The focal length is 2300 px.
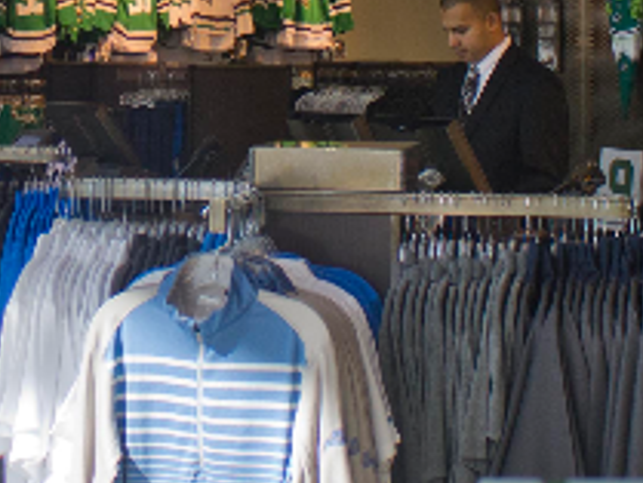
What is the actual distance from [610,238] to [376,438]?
0.78m

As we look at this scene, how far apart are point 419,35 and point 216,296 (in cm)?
1016

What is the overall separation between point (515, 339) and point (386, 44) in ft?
31.3

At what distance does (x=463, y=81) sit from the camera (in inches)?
291

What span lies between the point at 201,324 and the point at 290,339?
0.13 metres

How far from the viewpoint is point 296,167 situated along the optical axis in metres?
3.85

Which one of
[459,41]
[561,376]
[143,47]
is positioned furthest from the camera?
[143,47]

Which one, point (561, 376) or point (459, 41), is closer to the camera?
point (561, 376)

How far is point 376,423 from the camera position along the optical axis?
11.0 feet

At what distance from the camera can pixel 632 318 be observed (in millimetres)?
3796

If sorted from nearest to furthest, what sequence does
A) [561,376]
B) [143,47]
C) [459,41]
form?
[561,376]
[459,41]
[143,47]

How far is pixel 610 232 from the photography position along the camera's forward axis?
4.04 m

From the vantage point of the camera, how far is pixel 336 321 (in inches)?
131

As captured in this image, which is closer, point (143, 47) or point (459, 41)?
point (459, 41)

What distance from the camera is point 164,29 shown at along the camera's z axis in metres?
12.3

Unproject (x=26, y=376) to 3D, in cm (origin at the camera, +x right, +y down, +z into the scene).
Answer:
(-49, 22, 378)

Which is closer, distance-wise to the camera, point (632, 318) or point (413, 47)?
point (632, 318)

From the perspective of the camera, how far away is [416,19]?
1333cm

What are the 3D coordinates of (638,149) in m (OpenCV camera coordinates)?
(1.14, -0.33, 8.50)

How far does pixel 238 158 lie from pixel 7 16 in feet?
11.3

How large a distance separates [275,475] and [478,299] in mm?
714

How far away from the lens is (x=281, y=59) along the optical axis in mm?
12572

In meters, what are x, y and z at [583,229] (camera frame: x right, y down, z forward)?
(0.47, -0.02, 4.21)
